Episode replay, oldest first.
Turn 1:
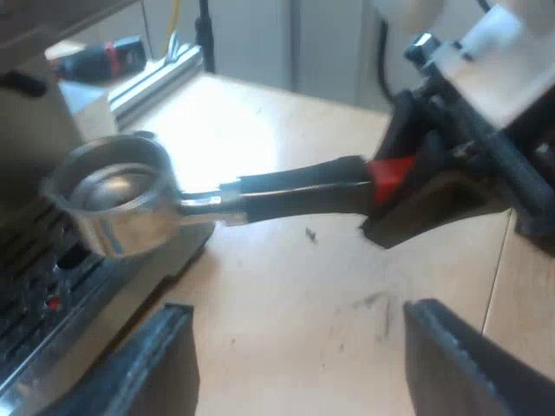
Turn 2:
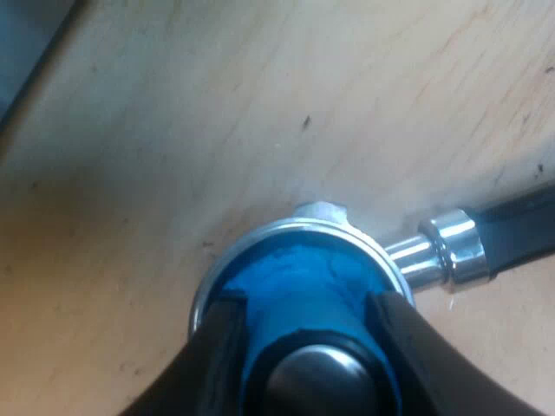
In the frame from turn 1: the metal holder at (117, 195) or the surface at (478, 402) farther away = The metal holder at (117, 195).
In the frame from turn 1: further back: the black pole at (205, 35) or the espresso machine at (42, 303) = The black pole.
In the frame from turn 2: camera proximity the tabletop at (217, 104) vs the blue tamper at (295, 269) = The blue tamper.
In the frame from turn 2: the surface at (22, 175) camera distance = 14.7 centimeters.
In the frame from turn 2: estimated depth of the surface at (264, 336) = 9.8 centimeters.
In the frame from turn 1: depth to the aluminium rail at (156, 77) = 70.9 centimeters.
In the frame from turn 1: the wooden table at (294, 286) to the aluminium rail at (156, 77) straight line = 39.5 centimeters.
